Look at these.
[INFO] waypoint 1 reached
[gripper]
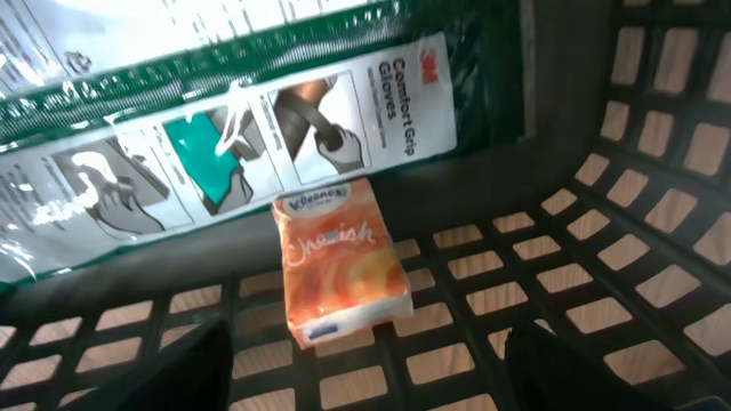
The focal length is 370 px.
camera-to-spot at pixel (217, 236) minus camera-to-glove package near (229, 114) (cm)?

The spot at pixel (217, 236) sits 3.7 centimetres further back.

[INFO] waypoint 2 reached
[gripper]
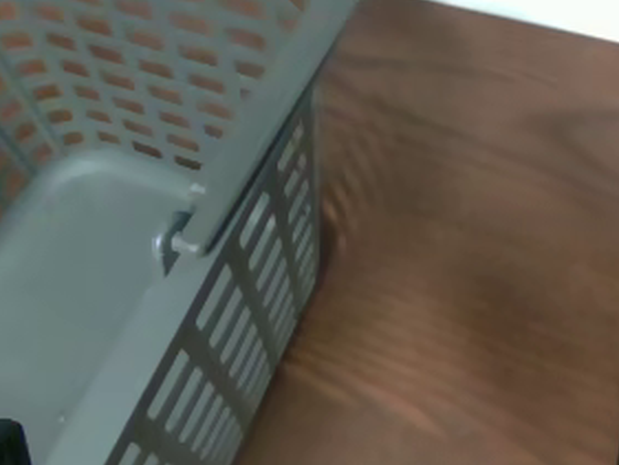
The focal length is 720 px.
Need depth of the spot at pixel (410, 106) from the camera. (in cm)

It's about 56.8 centimetres away.

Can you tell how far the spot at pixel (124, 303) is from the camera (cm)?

The camera is 50.5 centimetres from the spot at pixel (124, 303).

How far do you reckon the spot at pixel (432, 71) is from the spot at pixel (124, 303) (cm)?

Just about 30.3 centimetres.

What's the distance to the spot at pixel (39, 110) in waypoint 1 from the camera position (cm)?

14.9 centimetres from the camera.

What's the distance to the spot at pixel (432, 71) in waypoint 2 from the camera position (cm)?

Looks like 58.3 centimetres.

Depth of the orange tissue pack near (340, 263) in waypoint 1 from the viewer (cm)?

The camera is 15.6 centimetres from the orange tissue pack near (340, 263) in waypoint 1.

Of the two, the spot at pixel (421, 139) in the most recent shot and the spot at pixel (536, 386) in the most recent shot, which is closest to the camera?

The spot at pixel (536, 386) in the most recent shot, it seems.

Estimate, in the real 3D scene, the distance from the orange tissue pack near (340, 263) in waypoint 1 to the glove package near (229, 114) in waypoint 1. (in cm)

Estimated: 8.2 centimetres.

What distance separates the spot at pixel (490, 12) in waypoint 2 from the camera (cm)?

About 60.4 centimetres.

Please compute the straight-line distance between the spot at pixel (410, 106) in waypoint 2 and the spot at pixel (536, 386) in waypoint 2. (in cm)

I get 23.9 centimetres.

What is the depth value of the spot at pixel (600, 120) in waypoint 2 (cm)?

53.9 centimetres from the camera.

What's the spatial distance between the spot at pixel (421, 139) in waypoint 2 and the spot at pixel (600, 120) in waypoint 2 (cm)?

My estimate is 13.9 centimetres.

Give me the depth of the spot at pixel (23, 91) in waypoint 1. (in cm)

It's roughly 14.6 centimetres from the lens.

